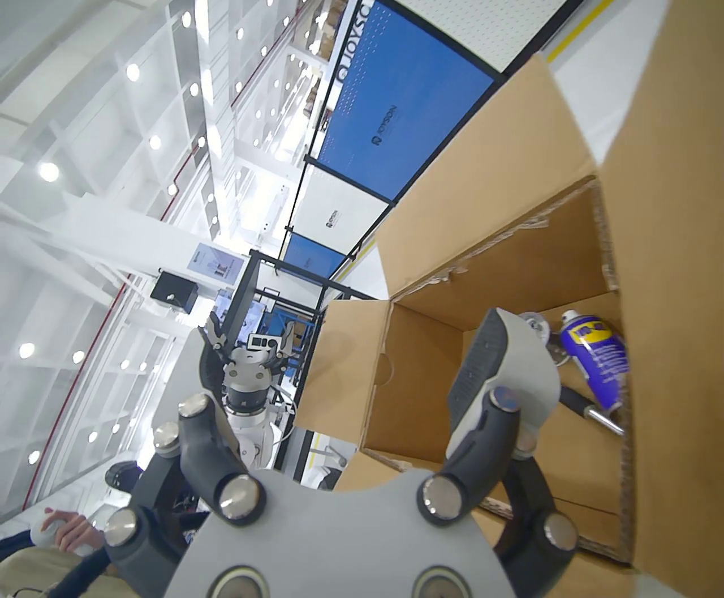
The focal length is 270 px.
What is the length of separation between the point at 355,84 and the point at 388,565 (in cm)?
240.2

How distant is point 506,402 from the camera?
7.1 centimetres

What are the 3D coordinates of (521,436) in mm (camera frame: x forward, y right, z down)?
(75, 48, 37)

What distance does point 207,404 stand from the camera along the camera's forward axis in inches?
3.14

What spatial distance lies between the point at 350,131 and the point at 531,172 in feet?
7.743

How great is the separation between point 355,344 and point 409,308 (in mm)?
105

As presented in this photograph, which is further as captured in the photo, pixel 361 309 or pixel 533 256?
pixel 361 309

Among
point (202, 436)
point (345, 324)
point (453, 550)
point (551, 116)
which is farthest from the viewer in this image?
point (345, 324)

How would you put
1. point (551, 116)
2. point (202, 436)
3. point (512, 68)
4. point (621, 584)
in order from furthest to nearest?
point (512, 68), point (551, 116), point (621, 584), point (202, 436)

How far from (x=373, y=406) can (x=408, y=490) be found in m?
0.336

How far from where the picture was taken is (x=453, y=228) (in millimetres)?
305

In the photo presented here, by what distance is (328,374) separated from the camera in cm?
42.6

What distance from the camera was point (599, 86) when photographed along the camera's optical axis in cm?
99.8

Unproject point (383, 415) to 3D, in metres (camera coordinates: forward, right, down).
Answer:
(0.380, 0.045, 0.155)

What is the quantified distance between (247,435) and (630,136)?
1.727 ft

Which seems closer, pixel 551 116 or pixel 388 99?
pixel 551 116

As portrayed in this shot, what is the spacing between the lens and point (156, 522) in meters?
0.064

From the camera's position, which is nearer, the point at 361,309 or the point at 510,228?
the point at 510,228

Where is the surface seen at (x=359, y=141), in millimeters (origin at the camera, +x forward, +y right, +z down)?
(2233, 73, -1382)

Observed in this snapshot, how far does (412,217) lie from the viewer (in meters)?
0.374

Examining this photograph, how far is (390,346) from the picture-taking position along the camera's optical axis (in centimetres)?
41.4

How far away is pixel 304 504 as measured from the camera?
0.058 metres

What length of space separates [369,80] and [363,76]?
4.6cm
